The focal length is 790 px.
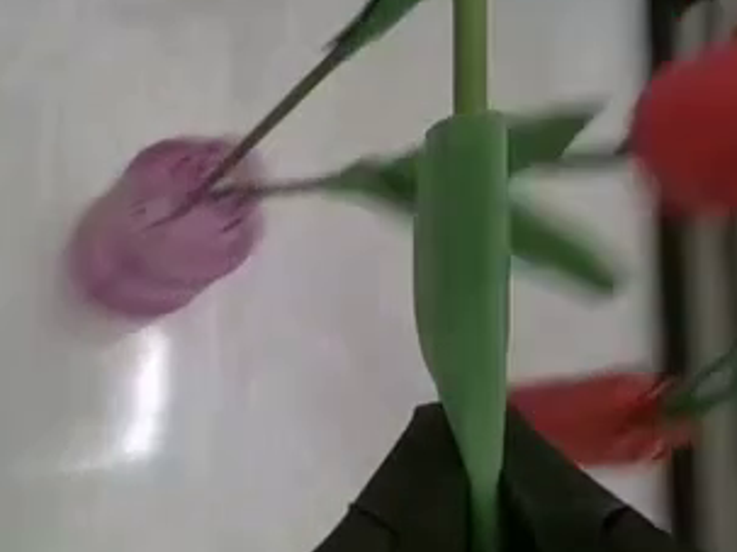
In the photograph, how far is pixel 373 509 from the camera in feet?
0.237

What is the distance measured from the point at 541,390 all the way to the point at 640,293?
18.5 cm

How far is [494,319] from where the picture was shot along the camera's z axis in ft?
0.309

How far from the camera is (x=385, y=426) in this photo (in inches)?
17.59

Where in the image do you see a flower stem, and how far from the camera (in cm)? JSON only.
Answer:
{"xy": [468, 254], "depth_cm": 9.4}

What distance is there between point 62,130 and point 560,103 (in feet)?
1.163

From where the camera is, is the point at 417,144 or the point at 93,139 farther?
the point at 417,144

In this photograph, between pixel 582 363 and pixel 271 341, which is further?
pixel 582 363

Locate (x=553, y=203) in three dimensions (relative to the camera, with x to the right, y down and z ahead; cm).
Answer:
(13.2, -5.2, 55.7)

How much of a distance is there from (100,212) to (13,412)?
0.328ft

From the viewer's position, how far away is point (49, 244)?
0.380 m

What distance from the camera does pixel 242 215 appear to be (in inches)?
12.66

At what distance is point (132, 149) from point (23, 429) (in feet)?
0.491

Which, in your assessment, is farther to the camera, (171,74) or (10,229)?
(171,74)

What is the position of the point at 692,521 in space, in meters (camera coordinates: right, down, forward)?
(0.230, 0.175, 0.542)

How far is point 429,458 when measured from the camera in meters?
0.084

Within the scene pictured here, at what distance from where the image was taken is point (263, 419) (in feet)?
1.352

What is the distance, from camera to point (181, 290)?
0.361m
